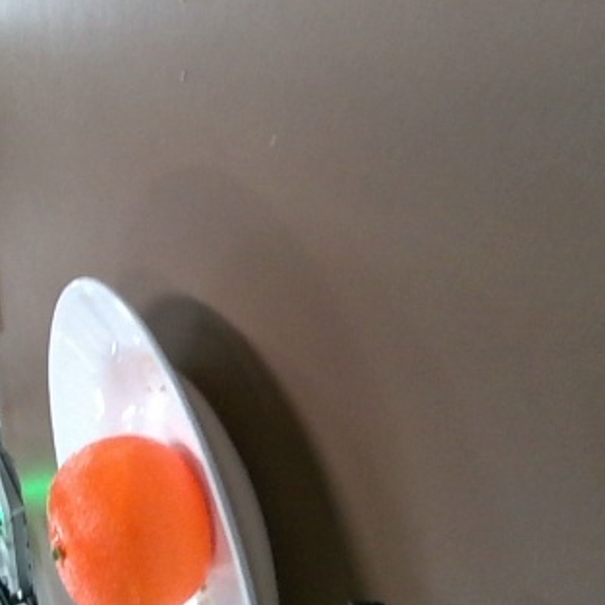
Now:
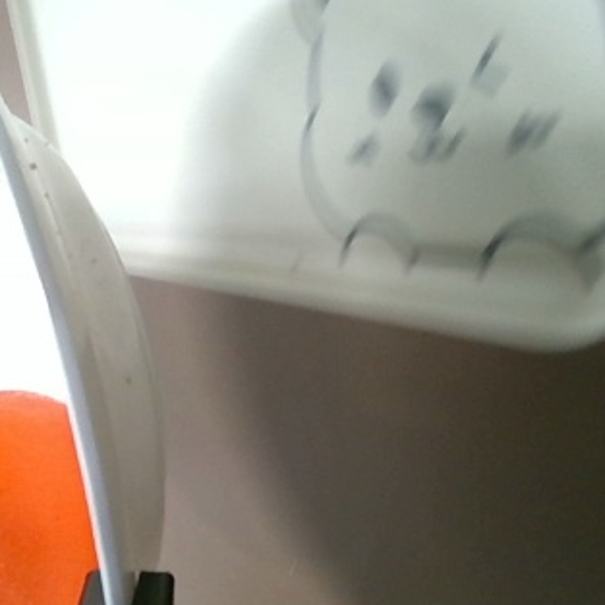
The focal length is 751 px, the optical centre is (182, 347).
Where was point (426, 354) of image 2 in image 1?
out of view
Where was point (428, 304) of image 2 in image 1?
out of view
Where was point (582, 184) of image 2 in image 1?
out of view
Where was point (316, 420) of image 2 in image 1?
out of view
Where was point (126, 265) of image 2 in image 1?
out of view
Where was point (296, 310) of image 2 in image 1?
out of view
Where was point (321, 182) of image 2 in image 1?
out of view
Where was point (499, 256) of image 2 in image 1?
out of view
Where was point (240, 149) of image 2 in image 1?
out of view
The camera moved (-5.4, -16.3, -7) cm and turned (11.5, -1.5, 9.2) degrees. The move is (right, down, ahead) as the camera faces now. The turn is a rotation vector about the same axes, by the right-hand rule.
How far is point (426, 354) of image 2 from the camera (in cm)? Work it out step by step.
Same point in image 1: out of view, so can't triangulate
Depth ≈ 22.0 cm
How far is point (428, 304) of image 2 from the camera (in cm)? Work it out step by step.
Same point in image 1: out of view, so can't triangulate
Depth ≈ 20.9 cm
